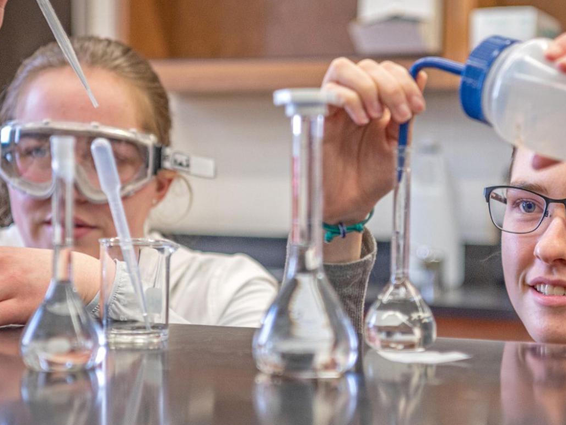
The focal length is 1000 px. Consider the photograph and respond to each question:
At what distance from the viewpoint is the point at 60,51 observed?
162 centimetres

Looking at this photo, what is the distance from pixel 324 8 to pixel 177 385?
8.32 feet

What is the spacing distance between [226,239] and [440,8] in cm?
100

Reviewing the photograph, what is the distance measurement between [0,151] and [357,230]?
52cm

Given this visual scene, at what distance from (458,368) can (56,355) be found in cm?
28

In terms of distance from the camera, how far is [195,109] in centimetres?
329

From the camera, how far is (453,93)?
2892 millimetres

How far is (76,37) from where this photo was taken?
1.76 m

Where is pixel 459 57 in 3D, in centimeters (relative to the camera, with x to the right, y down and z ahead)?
(46, -41, 262)

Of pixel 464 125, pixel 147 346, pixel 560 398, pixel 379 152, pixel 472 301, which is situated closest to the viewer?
pixel 560 398

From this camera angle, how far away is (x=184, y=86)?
9.64ft

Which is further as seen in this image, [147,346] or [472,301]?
[472,301]

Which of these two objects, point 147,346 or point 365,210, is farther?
point 365,210

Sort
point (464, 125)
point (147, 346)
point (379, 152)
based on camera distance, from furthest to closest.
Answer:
point (464, 125), point (379, 152), point (147, 346)

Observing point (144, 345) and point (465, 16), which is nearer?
point (144, 345)

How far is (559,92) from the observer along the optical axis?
736 mm

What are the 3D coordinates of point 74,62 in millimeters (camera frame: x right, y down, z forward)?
(-208, -150, 1008)

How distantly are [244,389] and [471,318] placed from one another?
1838mm

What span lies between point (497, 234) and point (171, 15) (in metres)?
1.27

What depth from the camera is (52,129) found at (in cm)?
126

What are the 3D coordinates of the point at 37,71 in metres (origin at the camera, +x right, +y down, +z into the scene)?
(-0.40, -0.23, 1.63)

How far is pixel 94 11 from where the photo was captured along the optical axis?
332cm

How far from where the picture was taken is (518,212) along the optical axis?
4.29ft
